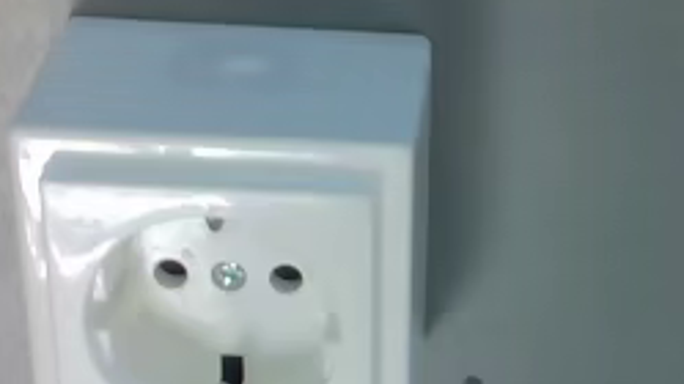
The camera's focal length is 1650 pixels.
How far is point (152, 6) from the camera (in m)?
0.286
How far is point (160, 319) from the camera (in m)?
0.276
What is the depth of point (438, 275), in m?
0.310
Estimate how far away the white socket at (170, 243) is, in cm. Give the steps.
Real span ≈ 6.1 cm
Edge pixels: (21, 238), (419, 254)
Apparent span = sqrt((419 - 21)^2 + (254 - 238)^2) = 398 px
Distance = focal length * real span / apparent span = 1650 * 6.1 / 398 = 25.3 cm
